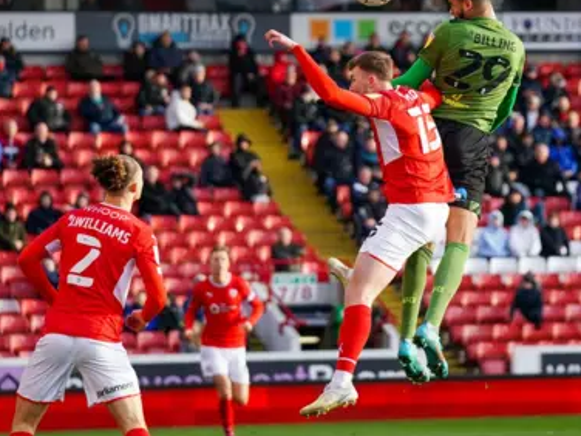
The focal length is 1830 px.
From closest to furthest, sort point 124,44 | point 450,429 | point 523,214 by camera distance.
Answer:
point 450,429 < point 523,214 < point 124,44

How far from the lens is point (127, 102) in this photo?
3118 cm

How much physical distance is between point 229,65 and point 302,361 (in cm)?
957

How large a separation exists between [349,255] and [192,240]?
2.49 m

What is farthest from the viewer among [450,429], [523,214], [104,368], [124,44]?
[124,44]

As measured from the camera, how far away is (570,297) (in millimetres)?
28011

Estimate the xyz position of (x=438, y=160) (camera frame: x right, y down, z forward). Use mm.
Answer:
(926, -364, 11492)

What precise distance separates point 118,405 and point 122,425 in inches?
5.4

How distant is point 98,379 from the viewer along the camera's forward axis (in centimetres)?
1089

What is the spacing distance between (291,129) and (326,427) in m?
9.14

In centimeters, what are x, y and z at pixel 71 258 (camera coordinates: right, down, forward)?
(-130, 24, 1092)

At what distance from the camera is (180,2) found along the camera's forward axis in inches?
1333

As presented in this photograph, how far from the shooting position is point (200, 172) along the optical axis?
1149 inches

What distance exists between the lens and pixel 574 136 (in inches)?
1214

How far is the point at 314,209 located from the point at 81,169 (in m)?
3.85

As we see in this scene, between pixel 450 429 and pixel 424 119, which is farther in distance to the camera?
pixel 450 429

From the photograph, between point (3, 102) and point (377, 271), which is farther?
point (3, 102)

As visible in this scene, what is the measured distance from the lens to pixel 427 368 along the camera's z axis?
1141cm

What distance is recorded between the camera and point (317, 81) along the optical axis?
10717mm

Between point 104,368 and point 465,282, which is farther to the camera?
point 465,282

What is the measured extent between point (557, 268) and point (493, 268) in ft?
3.36

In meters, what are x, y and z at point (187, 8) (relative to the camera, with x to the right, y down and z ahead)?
(-1.90, -3.87, 33.84)

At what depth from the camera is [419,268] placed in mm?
11837
